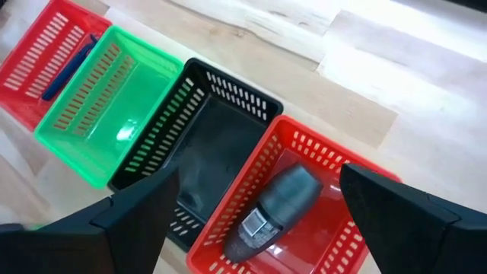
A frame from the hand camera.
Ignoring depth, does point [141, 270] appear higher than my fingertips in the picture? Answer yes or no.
No
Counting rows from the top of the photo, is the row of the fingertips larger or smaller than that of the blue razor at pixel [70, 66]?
Larger
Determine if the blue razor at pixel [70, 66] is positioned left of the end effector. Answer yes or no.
Yes
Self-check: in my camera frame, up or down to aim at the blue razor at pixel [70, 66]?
Up
